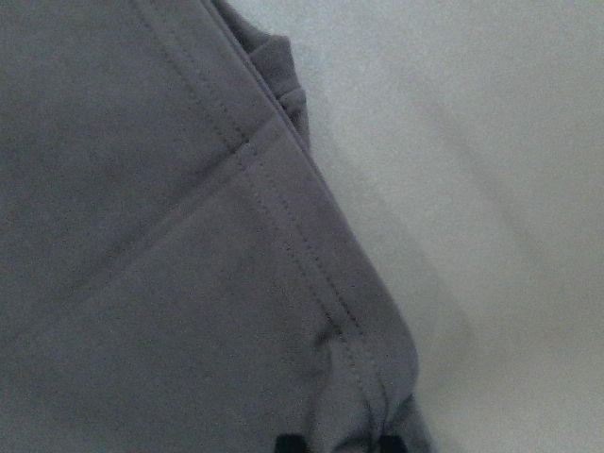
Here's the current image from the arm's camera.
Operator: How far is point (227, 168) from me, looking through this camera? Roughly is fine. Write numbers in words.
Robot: Fifteen centimetres.
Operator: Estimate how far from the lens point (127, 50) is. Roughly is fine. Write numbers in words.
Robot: Sixteen centimetres.
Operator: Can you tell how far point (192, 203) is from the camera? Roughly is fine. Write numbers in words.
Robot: Fifteen centimetres.
